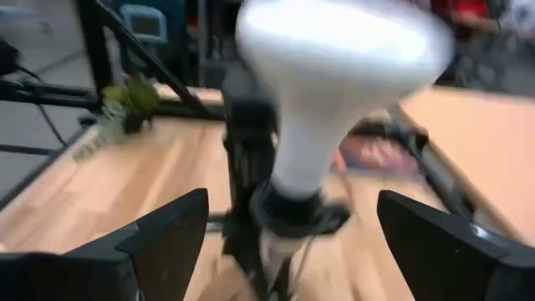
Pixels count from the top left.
the dark socket at (x=288, y=210) ahead of fingertips along the tool axis:
7.2 centimeters.
the dark socket at (x=288, y=210) vert. offset from the gripper axis, wrist cam:
Down 5.2 centimeters.
